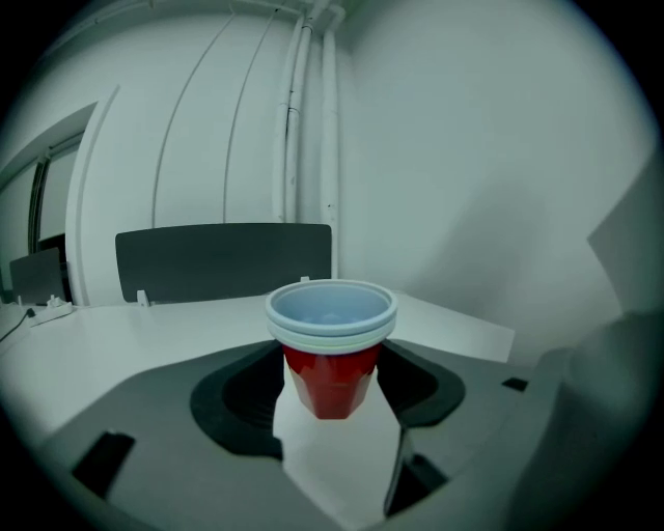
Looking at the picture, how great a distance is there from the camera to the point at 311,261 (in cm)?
58.0

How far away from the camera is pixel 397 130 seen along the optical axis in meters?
0.556

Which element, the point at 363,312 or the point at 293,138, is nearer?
the point at 363,312

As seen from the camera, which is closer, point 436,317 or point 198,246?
point 436,317

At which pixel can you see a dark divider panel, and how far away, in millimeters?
[224,260], 447 millimeters

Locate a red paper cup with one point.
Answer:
(329, 379)

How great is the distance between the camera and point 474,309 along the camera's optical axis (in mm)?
389

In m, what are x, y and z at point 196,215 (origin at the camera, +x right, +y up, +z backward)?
(-0.521, 0.196, -0.477)

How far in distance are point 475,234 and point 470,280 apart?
0.469 ft

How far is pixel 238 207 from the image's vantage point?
0.547 meters

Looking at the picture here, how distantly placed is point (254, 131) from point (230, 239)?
0.502 metres

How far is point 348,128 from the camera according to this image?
0.719 metres

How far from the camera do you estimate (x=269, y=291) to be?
0.529m

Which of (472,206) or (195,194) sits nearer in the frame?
(472,206)

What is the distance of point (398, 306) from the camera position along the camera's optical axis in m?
0.438

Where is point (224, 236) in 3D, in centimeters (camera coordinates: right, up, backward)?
(-34.1, 9.3, -43.7)

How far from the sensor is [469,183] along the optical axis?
14.48 inches

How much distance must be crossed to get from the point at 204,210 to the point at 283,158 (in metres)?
0.365

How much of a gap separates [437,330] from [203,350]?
475 millimetres
